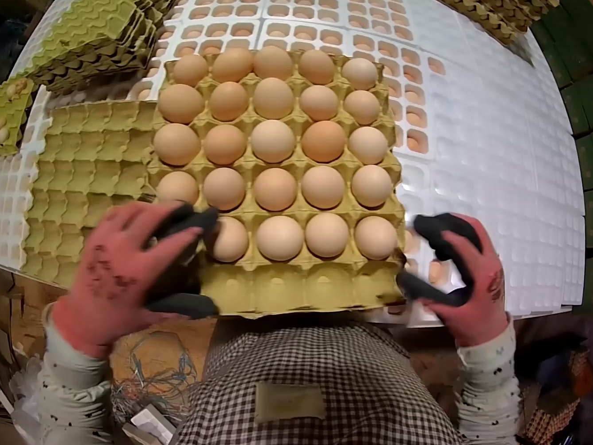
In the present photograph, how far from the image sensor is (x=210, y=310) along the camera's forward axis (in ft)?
0.784

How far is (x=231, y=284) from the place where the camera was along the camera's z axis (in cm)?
28.3

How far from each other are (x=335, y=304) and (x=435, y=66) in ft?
1.959

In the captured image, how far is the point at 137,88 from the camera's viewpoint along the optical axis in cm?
44.2

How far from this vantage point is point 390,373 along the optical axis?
244 mm

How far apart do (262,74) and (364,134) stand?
0.430 ft

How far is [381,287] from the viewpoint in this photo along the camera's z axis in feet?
0.939

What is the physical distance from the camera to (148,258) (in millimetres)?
172

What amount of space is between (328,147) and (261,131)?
2.67 inches

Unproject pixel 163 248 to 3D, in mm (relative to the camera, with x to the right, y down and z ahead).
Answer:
(-96, 18, 180)

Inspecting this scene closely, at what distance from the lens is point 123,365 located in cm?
116.6

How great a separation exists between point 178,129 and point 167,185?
5.8cm

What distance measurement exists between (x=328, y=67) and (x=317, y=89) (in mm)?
42

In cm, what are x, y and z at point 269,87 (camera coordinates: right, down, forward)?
(-2.8, -14.1, 25.8)

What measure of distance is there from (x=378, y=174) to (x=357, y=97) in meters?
0.091

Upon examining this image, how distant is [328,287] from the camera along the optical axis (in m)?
0.286

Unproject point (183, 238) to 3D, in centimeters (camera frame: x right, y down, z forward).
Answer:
(-8.4, 1.1, 19.0)

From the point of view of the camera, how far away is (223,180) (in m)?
0.250
